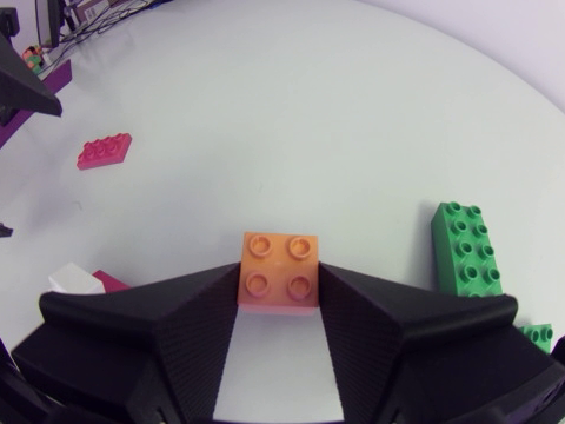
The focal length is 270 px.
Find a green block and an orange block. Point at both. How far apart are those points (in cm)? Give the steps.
Green block: pixel (464, 252), depth ≈ 11.5 cm
Orange block: pixel (278, 283), depth ≈ 9.7 cm
Offset in the image plane ≈ 9.7 cm
Depth offset = 11.5 - 9.7 = 1.8 cm
Straight-line distance = √(offset in the image plane² + depth offset²) = √(9.7² + 1.8²) = 9.9 cm
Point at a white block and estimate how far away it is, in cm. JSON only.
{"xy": [72, 280], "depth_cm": 10.2}
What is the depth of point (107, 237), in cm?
17.8
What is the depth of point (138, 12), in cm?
60.9
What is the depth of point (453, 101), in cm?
22.7
